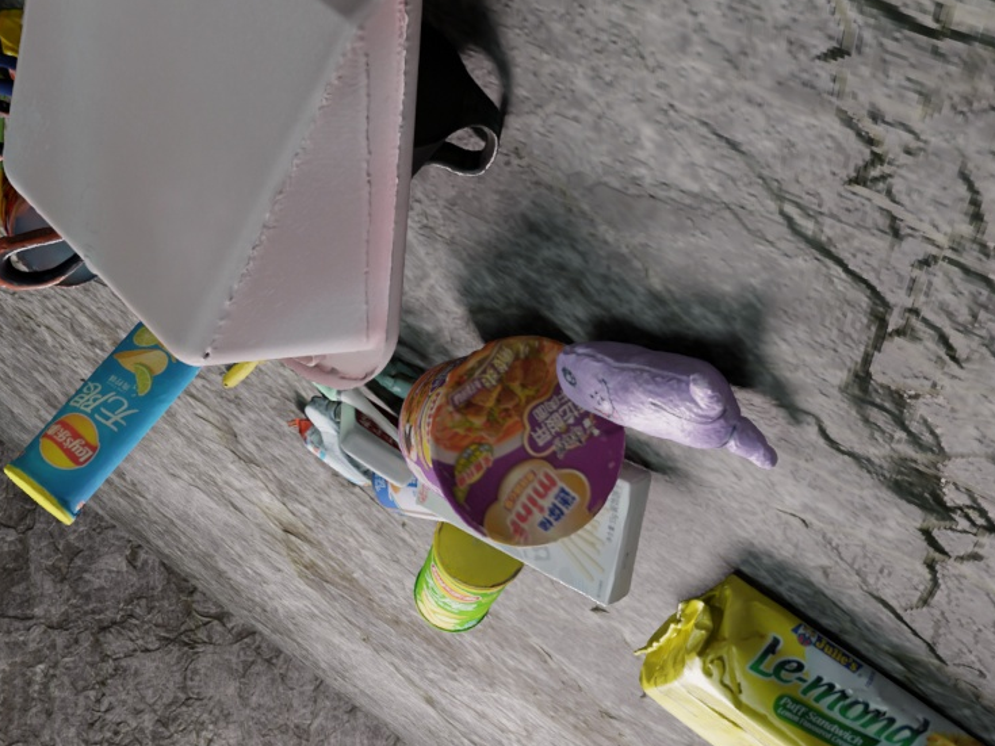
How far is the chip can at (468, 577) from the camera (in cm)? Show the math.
Opposite edges: (484, 541), (437, 628)
True span across the line of sight: about 8.2 cm
Span in the image = sqrt((484 - 437)^2 + (628 - 541)^2) = 99 px
Focal length: about 1240 px
Distance from the camera = focal length * true span / span in the image = 1240 * 8.2 / 99 = 102.7 cm
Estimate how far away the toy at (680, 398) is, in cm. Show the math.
Opposite edges: (556, 371), (761, 432)
True span across the line of sight: about 10.3 cm
Span in the image = sqrt((761 - 556)^2 + (432 - 371)^2) = 214 px
Distance from the camera = focal length * true span / span in the image = 1240 * 10.3 / 214 = 59.7 cm
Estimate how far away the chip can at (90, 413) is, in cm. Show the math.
Opposite edges: (161, 346), (33, 500)
True span across the line of sight: about 17.0 cm
Span in the image = sqrt((161 - 33)^2 + (500 - 346)^2) = 200 px
Distance from the camera = focal length * true span / span in the image = 1240 * 17.0 / 200 = 105.4 cm
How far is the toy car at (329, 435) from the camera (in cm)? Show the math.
Opposite edges: (320, 395), (357, 486)
True span across the line of sight: about 8.1 cm
Span in the image = sqrt((357 - 320)^2 + (486 - 395)^2) = 98 px
Distance from the camera = focal length * true span / span in the image = 1240 * 8.1 / 98 = 102.5 cm
